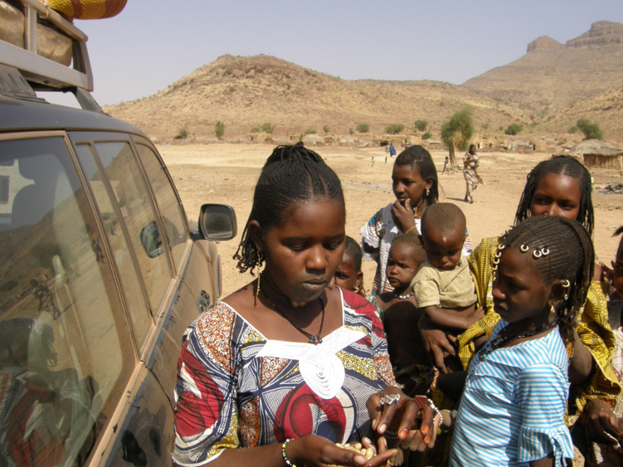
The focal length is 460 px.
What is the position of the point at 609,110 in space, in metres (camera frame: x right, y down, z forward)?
(36.84, -15.19, 55.78)

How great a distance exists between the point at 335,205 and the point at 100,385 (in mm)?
841

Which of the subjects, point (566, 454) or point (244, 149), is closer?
point (566, 454)

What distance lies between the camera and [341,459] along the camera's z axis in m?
1.13

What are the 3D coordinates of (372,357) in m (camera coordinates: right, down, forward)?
(0.21, 0.42, 1.55)

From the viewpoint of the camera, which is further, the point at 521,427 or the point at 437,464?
the point at 437,464

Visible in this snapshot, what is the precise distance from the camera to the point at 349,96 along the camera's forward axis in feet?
244

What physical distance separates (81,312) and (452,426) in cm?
155

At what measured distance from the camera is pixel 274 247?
143cm

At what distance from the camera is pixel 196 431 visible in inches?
50.0

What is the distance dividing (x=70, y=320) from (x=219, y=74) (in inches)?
3350

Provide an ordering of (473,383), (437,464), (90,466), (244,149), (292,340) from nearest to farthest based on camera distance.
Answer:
(90,466), (292,340), (473,383), (437,464), (244,149)

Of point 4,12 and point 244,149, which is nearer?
point 4,12

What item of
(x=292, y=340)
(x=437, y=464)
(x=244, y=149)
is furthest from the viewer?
(x=244, y=149)

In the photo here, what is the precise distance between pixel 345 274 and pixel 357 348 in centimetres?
151

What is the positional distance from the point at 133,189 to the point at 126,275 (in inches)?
28.1

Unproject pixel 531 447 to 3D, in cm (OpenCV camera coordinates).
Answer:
(74, 72, 149)

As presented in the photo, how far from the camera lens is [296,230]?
1381mm

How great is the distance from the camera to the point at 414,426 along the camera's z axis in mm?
1440

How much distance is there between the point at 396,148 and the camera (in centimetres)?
3522

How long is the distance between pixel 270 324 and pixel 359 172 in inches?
767

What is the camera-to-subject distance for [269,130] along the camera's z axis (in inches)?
1869

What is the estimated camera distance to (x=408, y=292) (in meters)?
2.90
